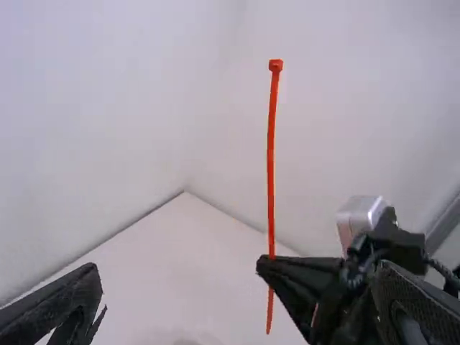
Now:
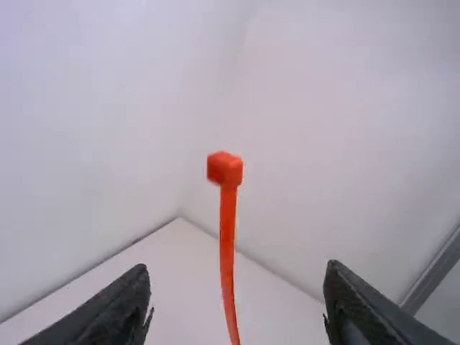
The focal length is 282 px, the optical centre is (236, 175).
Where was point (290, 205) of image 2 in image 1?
[293, 176]
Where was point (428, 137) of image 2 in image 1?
[432, 104]
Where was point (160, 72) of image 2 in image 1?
[163, 43]
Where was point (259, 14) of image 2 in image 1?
out of view
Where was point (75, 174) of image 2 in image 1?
[85, 148]
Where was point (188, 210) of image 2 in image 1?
[193, 184]
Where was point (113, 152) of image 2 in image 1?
[120, 125]
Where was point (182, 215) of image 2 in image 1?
[189, 190]
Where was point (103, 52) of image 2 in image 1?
[107, 22]
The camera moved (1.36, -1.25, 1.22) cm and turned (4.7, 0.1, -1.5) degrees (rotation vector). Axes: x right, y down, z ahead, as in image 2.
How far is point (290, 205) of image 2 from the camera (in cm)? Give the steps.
Match in image 1: (293, 176)
Lens distortion: small
Corrected for the turn = (293, 176) rotated by (-4.7, -0.1, 1.5) degrees = (292, 201)
Disparity in y = 201 − 205 = -4 px, too small to triangulate
Depth ≈ 91.7 cm
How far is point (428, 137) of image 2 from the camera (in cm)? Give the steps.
Match in image 1: (432, 104)
Lens distortion: small
Corrected for the turn = (432, 104) rotated by (-4.7, -0.1, 1.5) degrees = (430, 133)
Disparity in y = 133 − 137 = -4 px, too small to triangulate
Depth ≈ 75.4 cm
